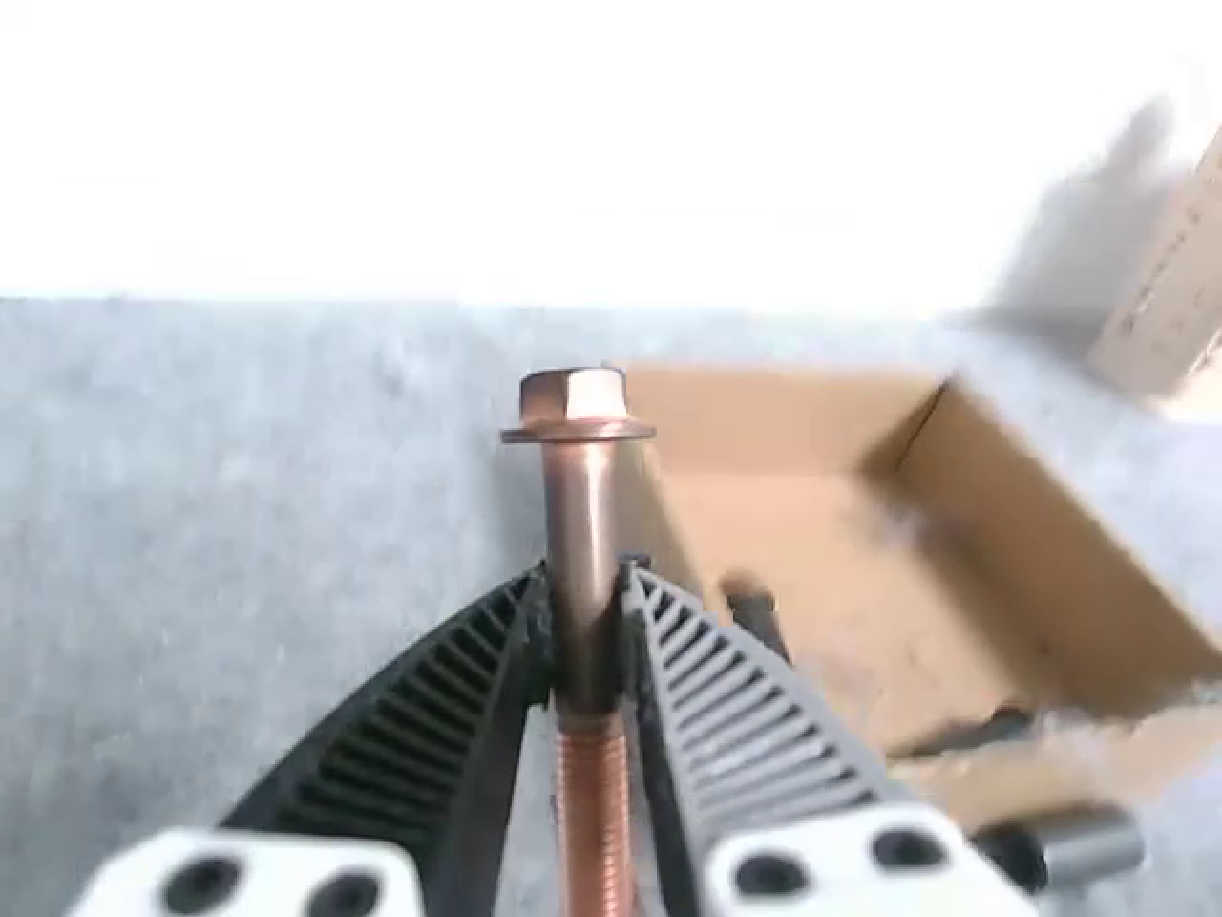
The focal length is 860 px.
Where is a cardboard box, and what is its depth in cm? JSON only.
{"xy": [948, 587], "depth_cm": 32.6}
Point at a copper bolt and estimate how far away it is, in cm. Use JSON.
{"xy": [575, 409], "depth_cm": 11.7}
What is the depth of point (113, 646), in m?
0.232
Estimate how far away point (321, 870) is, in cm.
7.1
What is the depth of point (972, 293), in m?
0.564
